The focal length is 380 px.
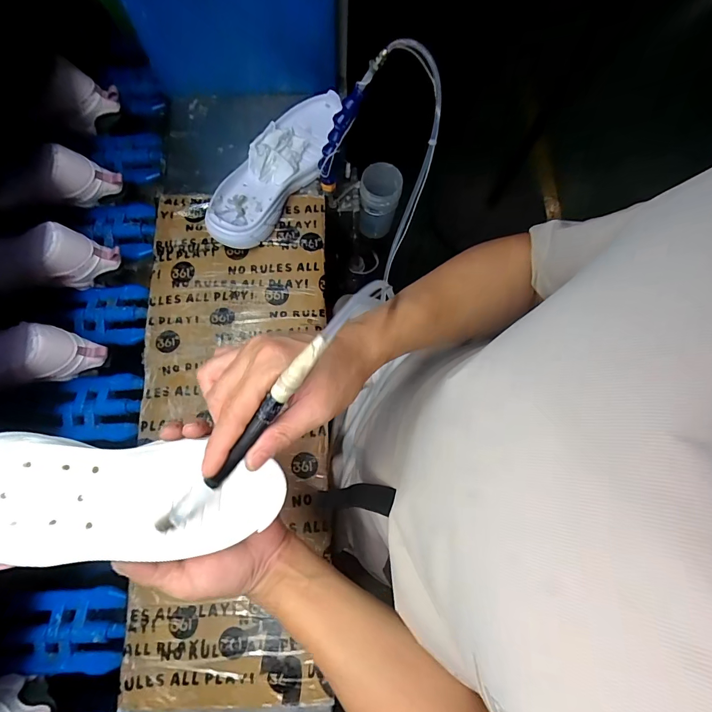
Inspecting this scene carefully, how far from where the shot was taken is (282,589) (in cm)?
32.3

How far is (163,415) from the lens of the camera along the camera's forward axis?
0.494 metres

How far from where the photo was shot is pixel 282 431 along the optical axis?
10.13 inches

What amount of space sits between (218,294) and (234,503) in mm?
329

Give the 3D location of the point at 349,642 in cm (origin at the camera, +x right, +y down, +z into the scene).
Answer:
(-0.6, 24.4, 32.1)

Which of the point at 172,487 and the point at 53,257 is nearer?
the point at 172,487

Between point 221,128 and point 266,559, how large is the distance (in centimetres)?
62.8

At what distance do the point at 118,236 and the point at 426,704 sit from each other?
69.3 centimetres

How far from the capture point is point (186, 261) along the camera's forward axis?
0.551 meters

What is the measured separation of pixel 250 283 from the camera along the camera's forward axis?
544mm

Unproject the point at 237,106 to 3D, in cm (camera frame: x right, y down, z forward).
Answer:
(-18.8, -39.4, 60.5)

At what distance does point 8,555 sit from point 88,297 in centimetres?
42.8

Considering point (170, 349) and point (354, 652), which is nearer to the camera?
point (354, 652)

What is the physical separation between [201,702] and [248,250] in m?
0.558

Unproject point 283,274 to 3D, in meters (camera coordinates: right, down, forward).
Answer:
(-0.106, -0.117, 0.548)

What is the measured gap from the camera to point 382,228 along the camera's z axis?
28.63 inches

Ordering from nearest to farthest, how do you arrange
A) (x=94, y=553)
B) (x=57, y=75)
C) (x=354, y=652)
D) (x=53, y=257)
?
(x=94, y=553) → (x=354, y=652) → (x=53, y=257) → (x=57, y=75)

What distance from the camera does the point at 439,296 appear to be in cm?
33.2

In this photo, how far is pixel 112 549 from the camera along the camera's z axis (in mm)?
266

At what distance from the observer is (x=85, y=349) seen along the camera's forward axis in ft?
1.620

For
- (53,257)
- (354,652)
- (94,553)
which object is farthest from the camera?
(53,257)

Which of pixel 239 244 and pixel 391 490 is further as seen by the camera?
pixel 239 244

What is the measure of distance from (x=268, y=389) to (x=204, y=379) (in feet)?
0.199
